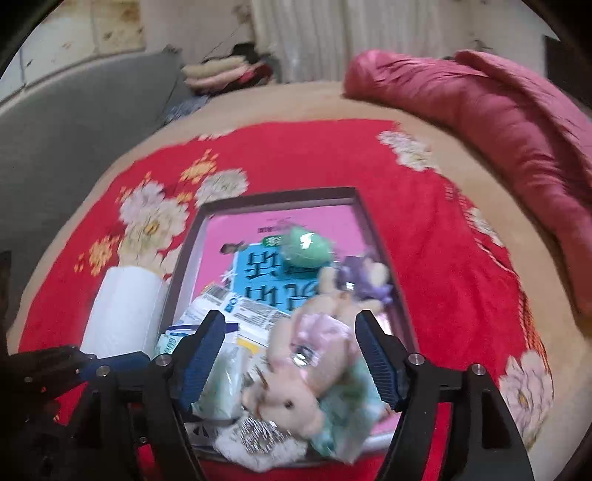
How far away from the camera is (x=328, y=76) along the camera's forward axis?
2026mm

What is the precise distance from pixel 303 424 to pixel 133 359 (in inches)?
4.94

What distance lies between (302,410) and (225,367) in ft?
0.195

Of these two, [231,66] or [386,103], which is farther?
[231,66]

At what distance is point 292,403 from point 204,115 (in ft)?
3.966

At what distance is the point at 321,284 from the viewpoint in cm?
21.0

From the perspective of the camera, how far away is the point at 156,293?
0.194 metres

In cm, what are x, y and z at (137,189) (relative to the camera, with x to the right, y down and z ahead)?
(-39.7, -16.3, 47.3)

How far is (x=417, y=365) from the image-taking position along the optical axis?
68 mm

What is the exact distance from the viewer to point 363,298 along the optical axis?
0.186 meters

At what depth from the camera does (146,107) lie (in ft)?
3.020

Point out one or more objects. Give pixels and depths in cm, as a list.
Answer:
- pink dress (306, 366): 12.9 cm

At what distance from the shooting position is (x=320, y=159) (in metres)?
0.429

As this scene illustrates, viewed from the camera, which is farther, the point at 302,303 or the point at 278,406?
the point at 302,303

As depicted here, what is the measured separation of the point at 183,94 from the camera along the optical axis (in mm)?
1267

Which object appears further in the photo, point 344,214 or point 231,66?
point 231,66

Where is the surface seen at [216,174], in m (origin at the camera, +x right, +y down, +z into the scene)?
(-0.159, -0.166, 0.440)

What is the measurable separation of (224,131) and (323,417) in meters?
0.705
